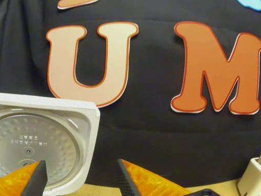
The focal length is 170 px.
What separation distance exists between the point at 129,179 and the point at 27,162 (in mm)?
248

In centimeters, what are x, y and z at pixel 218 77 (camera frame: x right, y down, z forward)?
(28.5, -6.4, 47.1)

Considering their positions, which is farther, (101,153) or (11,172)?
(101,153)

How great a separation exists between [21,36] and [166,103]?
0.709 m

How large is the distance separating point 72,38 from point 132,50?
22.9 cm

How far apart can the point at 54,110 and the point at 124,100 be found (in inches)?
11.82

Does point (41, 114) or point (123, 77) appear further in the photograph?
point (123, 77)

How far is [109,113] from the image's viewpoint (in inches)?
21.16

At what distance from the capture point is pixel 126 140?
1.798ft

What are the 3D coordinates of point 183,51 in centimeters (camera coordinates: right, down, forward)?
(17.4, -15.6, 48.7)

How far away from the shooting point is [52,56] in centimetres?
55.1

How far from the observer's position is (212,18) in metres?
0.475

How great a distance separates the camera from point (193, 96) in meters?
0.494

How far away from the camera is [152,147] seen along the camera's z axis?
54.6 centimetres

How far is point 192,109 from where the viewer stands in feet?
1.645

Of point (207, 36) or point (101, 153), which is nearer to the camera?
point (207, 36)

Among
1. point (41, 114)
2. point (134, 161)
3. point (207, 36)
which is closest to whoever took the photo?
point (41, 114)

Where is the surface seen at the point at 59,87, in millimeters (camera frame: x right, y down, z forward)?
(-253, -41, 548)

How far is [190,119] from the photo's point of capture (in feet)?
1.676

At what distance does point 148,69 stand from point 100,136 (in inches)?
11.73

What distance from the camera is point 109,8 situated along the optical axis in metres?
0.521

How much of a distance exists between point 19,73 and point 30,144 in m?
0.510

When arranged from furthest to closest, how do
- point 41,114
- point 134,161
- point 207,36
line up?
point 134,161, point 207,36, point 41,114
